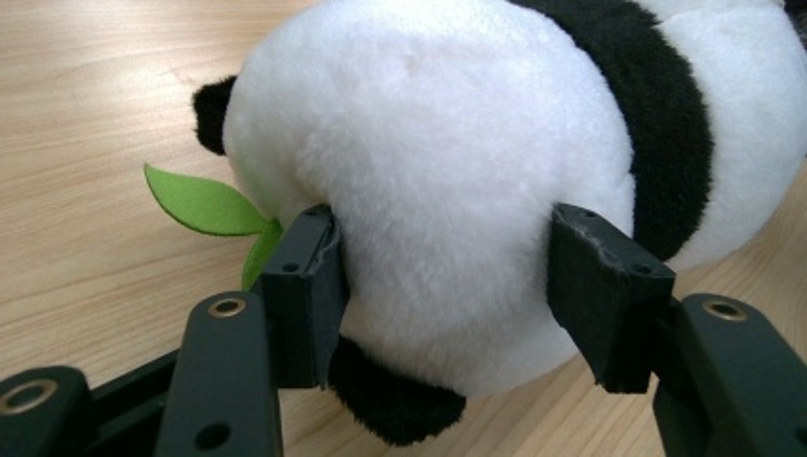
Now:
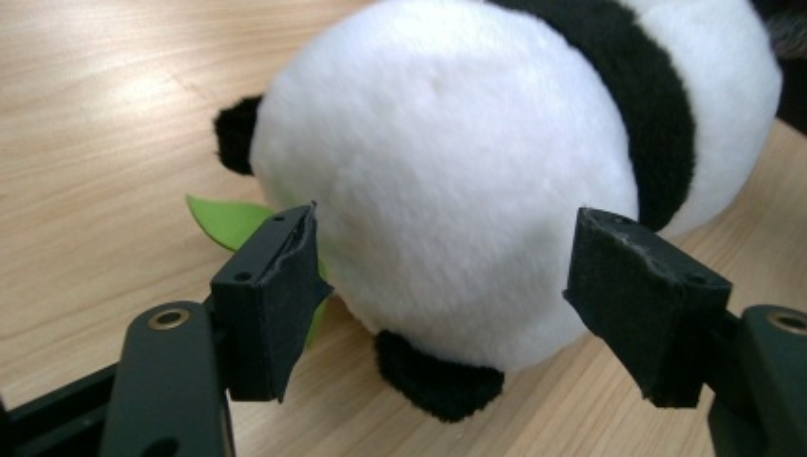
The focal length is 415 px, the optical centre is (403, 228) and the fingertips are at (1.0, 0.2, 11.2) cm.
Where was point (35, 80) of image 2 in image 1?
[29, 65]
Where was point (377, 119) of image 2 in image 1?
[337, 94]
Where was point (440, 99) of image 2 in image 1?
[411, 80]
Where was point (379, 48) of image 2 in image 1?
[356, 22]
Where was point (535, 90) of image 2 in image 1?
[525, 83]
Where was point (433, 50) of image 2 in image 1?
[413, 28]
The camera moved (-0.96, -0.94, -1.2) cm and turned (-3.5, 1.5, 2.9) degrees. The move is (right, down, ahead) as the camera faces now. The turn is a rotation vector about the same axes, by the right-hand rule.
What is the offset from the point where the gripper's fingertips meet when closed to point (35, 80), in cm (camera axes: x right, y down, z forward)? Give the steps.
In image 1: (29, 65)
Lens distortion: small
With the camera's turn undone = (29, 65) rotated by (3.5, -1.5, -2.9) degrees = (-10, 51)
Parallax in x = -10 - 35 = -45 px
Pixels from centre = -10 - 403 = -413 px
Depth = (focal length * move right - pixels from centre * move ahead) / parallax = (415 * (-0.96) - (-413) * (-1.2)) / (-45) = (-398.4 - 495.6) / (-45) = -894 / (-45) = 19.9 cm
Right of the camera ≈ -17.9 cm
Down from the camera ≈ -7.2 cm
From the fingertips = (right, down, depth) - fingertips = (-17.9, -7.2, 19.9) - (1.0, 0.2, 11.2) = (-18.9, -7.4, 8.7) cm
Between the fingers? no
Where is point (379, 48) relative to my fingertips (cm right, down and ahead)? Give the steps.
In image 1: (356, 22)
Lens distortion: small
With the camera's turn undone = (356, 22) rotated by (3.5, -1.5, -2.9) degrees = (332, -8)
Parallax in y = -8 - 48 = -56 px
Pixels from centre = -8 - 228 = -236 px
Depth = (focal length * move down - pixels from centre * move ahead) / parallax = (415 * (-0.94) - (-236) * (-1.2)) / (-56) = (-390.1 - 283.2) / (-56) = -673.3 / (-56) = 12.0 cm
Right of the camera = (x - centre x) * depth / focal length = (379 - 403) * 12.0 / 415 = -0.7 cm
Down from the camera = (y - centre y) * depth / focal length = (48 - 228) * 12.0 / 415 = -5.2 cm
From the fingertips = (right, down, depth) - fingertips = (-0.7, -5.2, 12.0) - (1.0, 0.2, 11.2) = (-1.7, -5.4, 0.8) cm
Between the fingers? no
